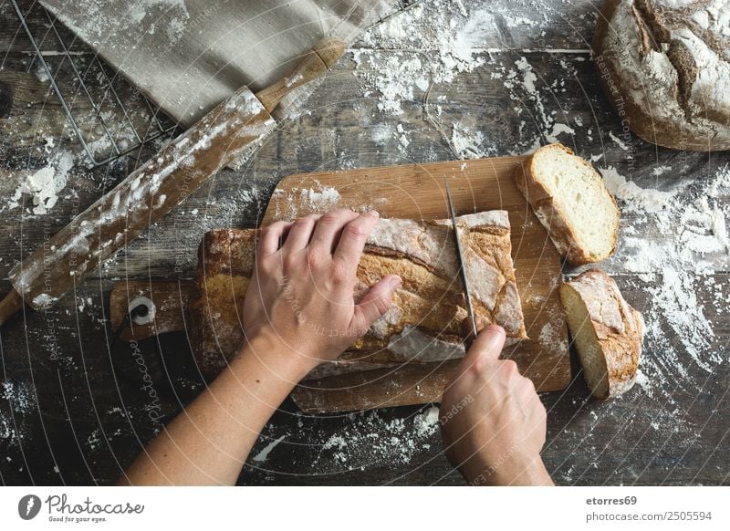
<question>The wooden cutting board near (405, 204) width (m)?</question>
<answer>Approx. 0.242 m</answer>
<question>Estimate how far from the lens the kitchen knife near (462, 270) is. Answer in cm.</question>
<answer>Approx. 72.1 cm</answer>
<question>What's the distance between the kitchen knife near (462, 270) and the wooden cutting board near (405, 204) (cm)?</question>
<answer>Approx. 10.9 cm</answer>
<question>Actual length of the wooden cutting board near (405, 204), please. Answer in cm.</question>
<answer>Approx. 46.2 cm</answer>
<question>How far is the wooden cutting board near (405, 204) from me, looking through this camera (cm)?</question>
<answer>Approx. 79.0 cm</answer>
